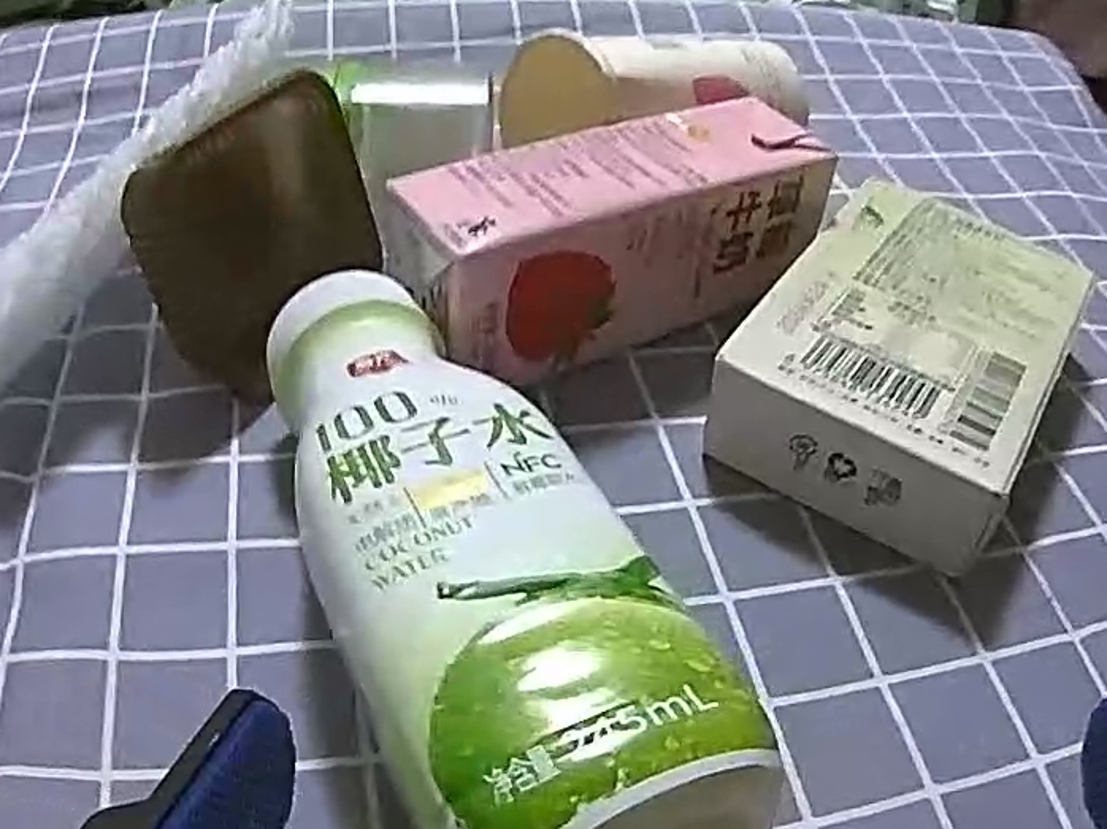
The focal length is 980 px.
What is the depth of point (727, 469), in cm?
23.6
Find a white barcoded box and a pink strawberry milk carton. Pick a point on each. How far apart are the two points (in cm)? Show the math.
White barcoded box: at (901, 362), depth ≈ 22.6 cm
Pink strawberry milk carton: at (608, 243), depth ≈ 22.7 cm
Gap across the image ≈ 7.5 cm
Depth gap = 22.7 − 22.6 = 0.1 cm
Straight-line distance = √(gap across the image² + depth gap²) = √(7.5² + 0.1²) = 7.5 cm
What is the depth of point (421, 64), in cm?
27.9
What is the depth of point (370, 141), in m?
0.264
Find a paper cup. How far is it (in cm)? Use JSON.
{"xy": [639, 84], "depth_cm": 26.1}
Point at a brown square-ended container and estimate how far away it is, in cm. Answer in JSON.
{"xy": [251, 235], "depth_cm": 21.9}
